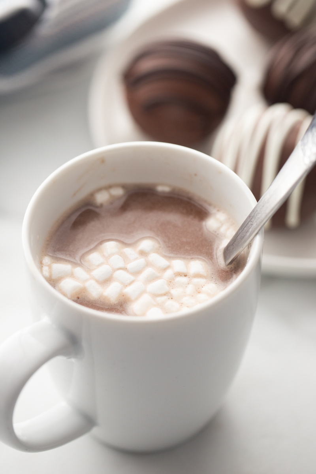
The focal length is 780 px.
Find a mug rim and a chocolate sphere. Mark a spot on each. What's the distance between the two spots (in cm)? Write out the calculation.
Mug rim: pixel (126, 317), depth ≈ 23.1 cm
Chocolate sphere: pixel (178, 91), depth ≈ 39.1 cm
Difference in the image plane ≈ 9.9 cm
Depth difference = 39.1 - 23.1 = 16.0 cm
Total distance = sqrt(difference in the image plane^2 + depth difference^2) = sqrt(9.9^2 + 16.0^2) = 18.8 cm
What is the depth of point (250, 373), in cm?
32.2
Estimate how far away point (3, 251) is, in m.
0.37
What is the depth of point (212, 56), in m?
0.40
